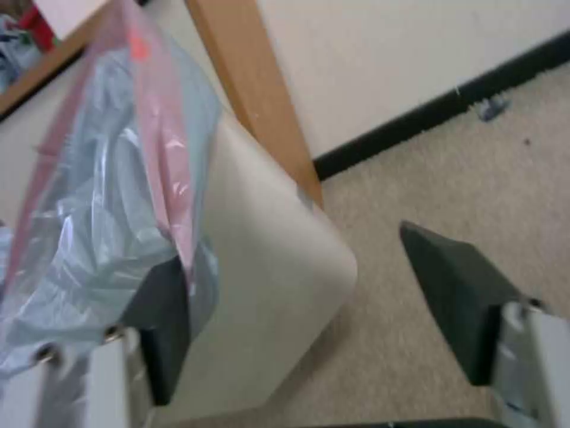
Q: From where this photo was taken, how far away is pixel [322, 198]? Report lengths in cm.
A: About 69.9 centimeters.
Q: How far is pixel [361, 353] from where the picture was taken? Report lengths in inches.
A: About 17.7 inches.
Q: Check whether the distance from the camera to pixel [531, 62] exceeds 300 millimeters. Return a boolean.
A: True
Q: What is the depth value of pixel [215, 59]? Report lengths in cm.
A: About 28.1 centimeters.
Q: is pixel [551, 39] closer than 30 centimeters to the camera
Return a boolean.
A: False
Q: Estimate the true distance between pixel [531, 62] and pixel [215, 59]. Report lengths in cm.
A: About 62.4 centimeters.
